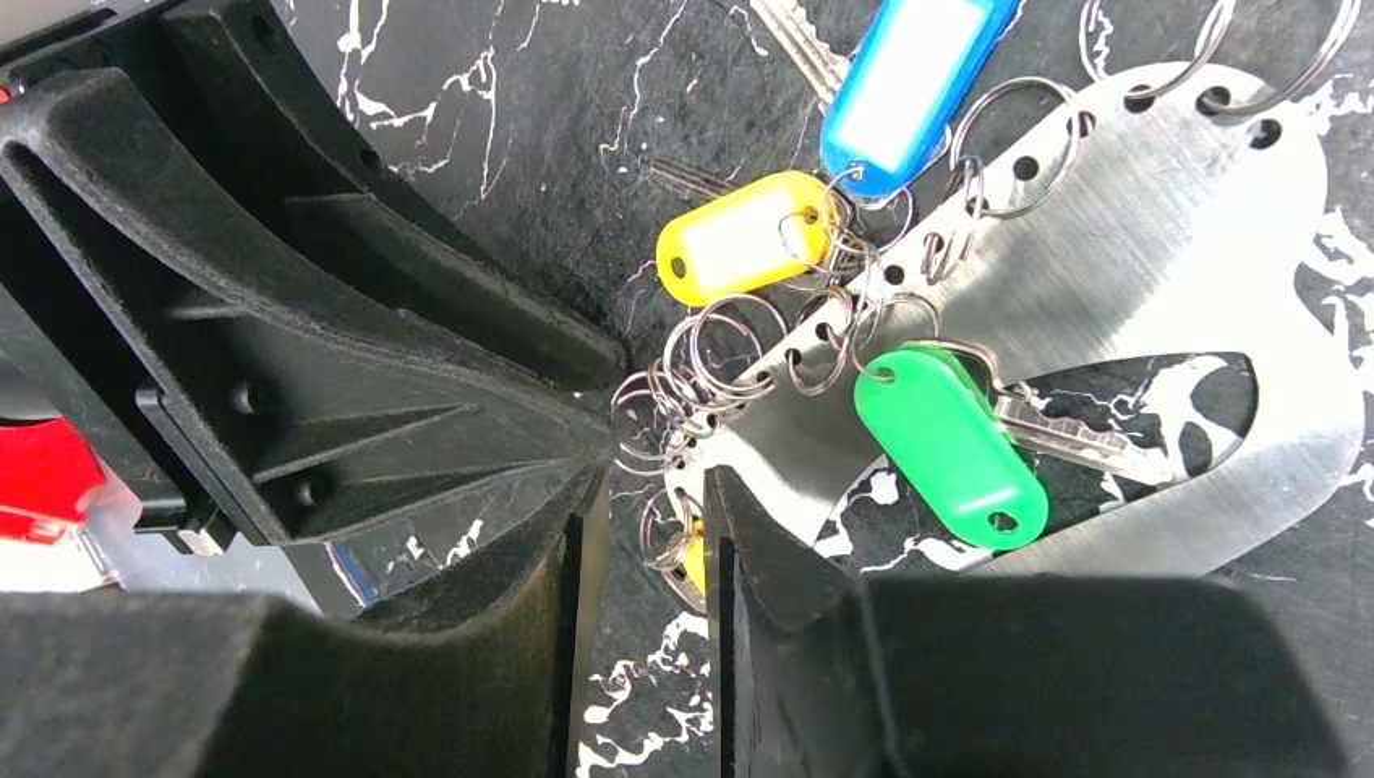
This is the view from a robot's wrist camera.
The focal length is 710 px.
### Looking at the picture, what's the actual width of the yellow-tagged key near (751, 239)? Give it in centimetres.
The yellow-tagged key near (751, 239): about 2.2cm.

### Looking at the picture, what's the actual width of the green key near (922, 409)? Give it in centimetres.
The green key near (922, 409): about 2.2cm.

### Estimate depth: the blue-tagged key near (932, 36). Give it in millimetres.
Somewhere near 125mm.

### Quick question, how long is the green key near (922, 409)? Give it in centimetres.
About 4.7cm, I think.

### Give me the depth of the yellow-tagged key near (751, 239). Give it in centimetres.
Close to 15.8cm.

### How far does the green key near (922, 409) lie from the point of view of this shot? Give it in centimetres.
Approximately 14.0cm.

